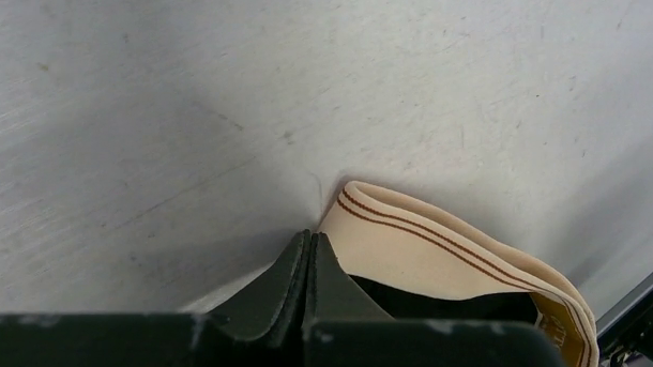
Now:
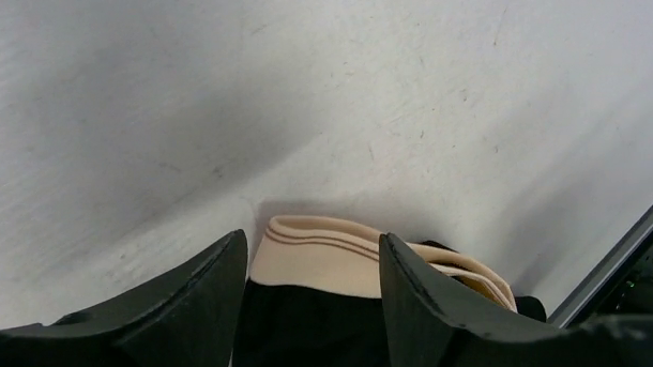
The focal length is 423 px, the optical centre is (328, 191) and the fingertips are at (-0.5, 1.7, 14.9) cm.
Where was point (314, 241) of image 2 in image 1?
[393, 223]
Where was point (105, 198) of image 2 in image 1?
[139, 153]
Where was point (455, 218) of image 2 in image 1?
[525, 226]
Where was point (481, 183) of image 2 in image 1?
[560, 191]
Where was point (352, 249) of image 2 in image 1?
[435, 241]
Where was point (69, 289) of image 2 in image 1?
[76, 269]
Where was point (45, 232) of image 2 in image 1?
[51, 192]
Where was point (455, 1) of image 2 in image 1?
out of view
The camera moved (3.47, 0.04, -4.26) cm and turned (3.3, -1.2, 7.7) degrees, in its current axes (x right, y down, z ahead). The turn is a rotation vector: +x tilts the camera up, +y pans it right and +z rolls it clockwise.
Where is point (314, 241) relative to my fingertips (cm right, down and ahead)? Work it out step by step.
In image 1: (393, 223)
Lens distortion: small
With the camera's turn undone = (393, 223) rotated by (-3.3, 1.2, -7.7) degrees = (408, 238)
Parallax in x = 408 − 314 = 94 px
Pixels from centre = 408 − 328 = 80 px
Depth = (focal length × move right − pixels from centre × move ahead) / parallax = (423 × 3.47 − 80 × (-4.26)) / 94 = (1467.81 − (-340.8)) / 94 = 1808.61 / 94 = 19.2 cm
Right of the camera = (x − centre x) × depth / focal length = (314 − 328) × 19.2 / 423 = -0.6 cm
Down from the camera = (y − centre y) × depth / focal length = (241 − 191) × 19.2 / 423 = 2.3 cm
From the fingertips = (right, down, depth) − fingertips = (-0.6, 2.3, 19.2) − (-0.5, 1.7, 14.9) = (-0.1, 0.6, 4.3) cm
Is that point where the fingertips would close? no
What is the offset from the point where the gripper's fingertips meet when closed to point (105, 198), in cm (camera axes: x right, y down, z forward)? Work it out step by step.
In image 1: (139, 153)
Lens distortion: small
With the camera's turn undone = (139, 153) rotated by (-3.3, 1.2, -7.7) degrees = (148, 202)
Parallax in x = 148 − 105 = 43 px
Pixels from centre = 148 − 328 = -180 px
Depth = (focal length × move right − pixels from centre × move ahead) / parallax = (423 × 3.47 − (-180) × (-4.26)) / 43 = (1467.81 − 766.8) / 43 = 701.01 / 43 = 16.3 cm
Right of the camera = (x − centre x) × depth / focal length = (105 − 328) × 16.3 / 423 = -8.6 cm
Down from the camera = (y − centre y) × depth / focal length = (198 − 191) × 16.3 / 423 = 0.3 cm
From the fingertips = (right, down, depth) − fingertips = (-8.6, 0.3, 16.3) − (-0.5, 1.7, 14.9) = (-8.1, -1.4, 1.4) cm
Is that point where the fingertips would close? no
